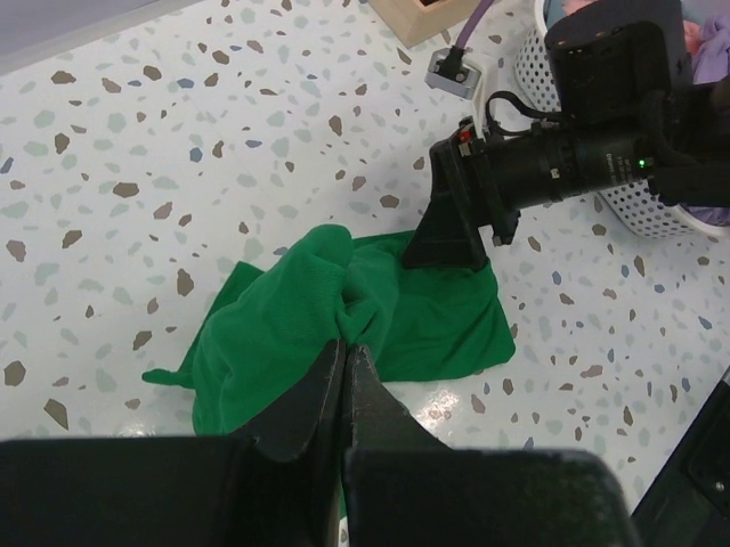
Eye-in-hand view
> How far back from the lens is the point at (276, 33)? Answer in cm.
49 cm.
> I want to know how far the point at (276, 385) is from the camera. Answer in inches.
7 in.
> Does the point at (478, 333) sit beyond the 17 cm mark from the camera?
Yes.
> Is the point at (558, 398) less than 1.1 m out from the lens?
Yes.
